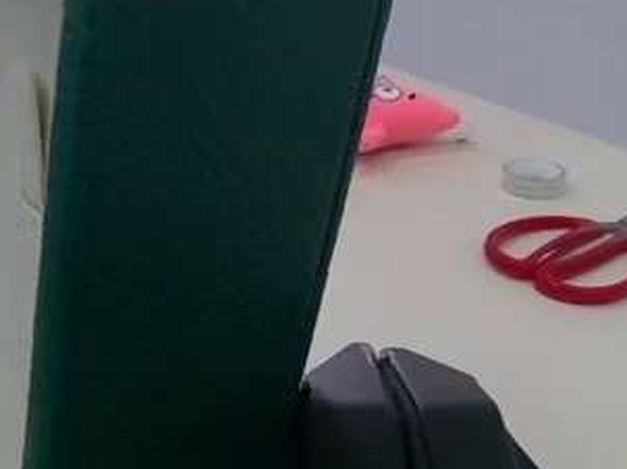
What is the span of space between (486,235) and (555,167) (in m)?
0.115

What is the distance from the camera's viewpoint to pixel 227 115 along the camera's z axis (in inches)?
2.75

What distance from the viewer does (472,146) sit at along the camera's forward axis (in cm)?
59.6

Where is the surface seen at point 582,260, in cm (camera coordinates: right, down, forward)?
(14.2, 1.5, 43.0)

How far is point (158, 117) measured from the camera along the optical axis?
6.8 cm

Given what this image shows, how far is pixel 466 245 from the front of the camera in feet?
1.503

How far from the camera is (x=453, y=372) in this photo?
0.085 meters

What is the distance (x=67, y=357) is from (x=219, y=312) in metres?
0.014

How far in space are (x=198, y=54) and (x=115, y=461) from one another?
1.52 inches

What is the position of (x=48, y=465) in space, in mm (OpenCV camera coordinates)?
(-25, 22, 74)

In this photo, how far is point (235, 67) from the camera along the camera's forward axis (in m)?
0.069

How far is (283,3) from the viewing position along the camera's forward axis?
69 millimetres

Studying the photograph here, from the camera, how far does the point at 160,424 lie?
76mm

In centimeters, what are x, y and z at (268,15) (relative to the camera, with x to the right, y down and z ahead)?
(-0.4, -1.8, 6.9)

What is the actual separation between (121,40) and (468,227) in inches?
16.90

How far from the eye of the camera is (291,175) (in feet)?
0.242
